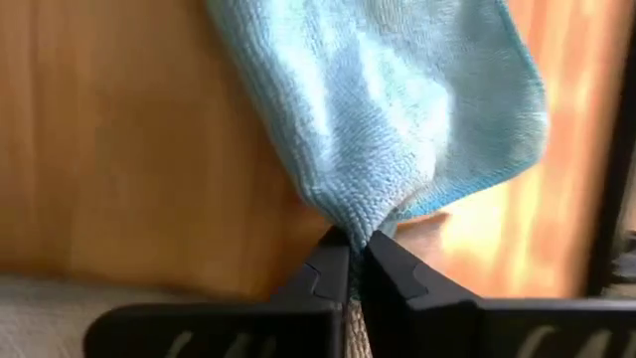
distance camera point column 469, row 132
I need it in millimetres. 150
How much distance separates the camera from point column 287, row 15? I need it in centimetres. 10.5
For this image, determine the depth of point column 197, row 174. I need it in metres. 0.103
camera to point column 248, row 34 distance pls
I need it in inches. 3.9
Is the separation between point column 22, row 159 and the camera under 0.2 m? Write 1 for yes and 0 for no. 1
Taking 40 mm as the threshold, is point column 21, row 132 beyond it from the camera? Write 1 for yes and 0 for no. 1
